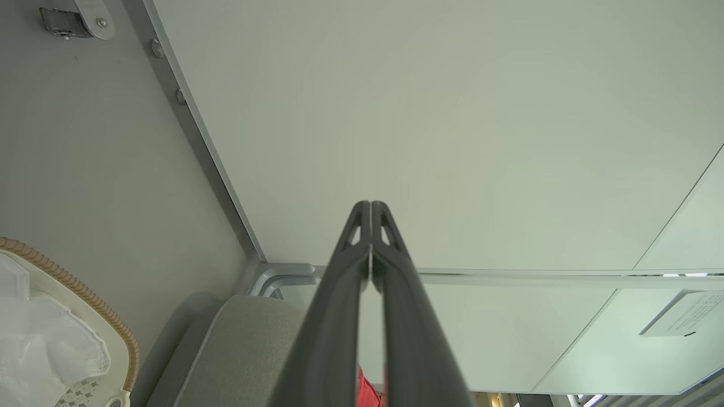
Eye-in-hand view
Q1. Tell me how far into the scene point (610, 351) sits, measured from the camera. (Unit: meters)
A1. Close to 1.106 m.

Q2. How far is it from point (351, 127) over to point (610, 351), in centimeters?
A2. About 145.0 cm apart.

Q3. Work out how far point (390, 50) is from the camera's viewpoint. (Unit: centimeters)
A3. About 48.6 cm.

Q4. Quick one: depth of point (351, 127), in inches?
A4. Estimated at 23.0 in.

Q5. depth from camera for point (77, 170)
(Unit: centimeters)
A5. Close to 41.8 cm.

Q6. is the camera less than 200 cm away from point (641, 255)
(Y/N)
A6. Y

